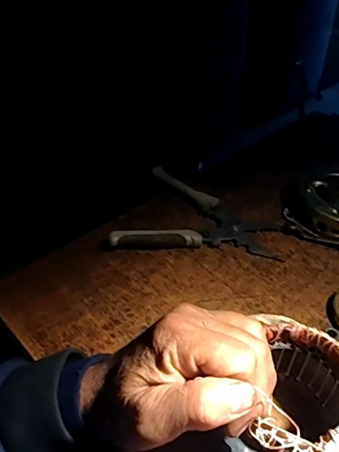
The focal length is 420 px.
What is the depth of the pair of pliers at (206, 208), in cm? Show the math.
Edge pixels: (111, 247), (283, 260)
Real span parallel to the image plane ≈ 19.9 cm
Span in pixels = sqrt((283 - 111)^2 + (260 - 247)^2) = 172 px
Distance = focal length * real span / span in pixels = 420 * 19.9 / 172 = 48.6 cm
